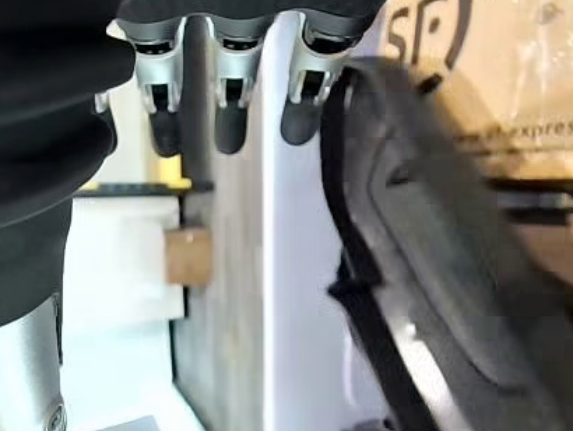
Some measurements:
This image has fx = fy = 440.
What depth would a depth sensor at the camera report for the spot at (229, 37)?
(A) 26 cm
(B) 13 cm
(C) 4 cm
(D) 7 cm
-> B
Please report the distance between the lens and the spot at (527, 178).
(A) 26 cm
(B) 39 cm
(C) 90 cm
(D) 59 cm
-> A
Find the distance between the spot at (0, 339) and the camera.
(A) 6 cm
(B) 22 cm
(C) 12 cm
(D) 40 cm
-> A
What depth would a depth sensor at the camera report for the spot at (425, 209)?
(A) 27 cm
(B) 15 cm
-> A
Which is the far one, the spot at (23, 265) or the spot at (494, 302)?
(A) the spot at (494, 302)
(B) the spot at (23, 265)
-> A
If I drew a straight line from the spot at (23, 265) to the spot at (229, 37), how long would it be?
(A) 10 cm
(B) 15 cm
(C) 6 cm
-> A
How far away does the spot at (315, 48) sit from the point where this was shot?
(A) 20 cm
(B) 13 cm
-> B
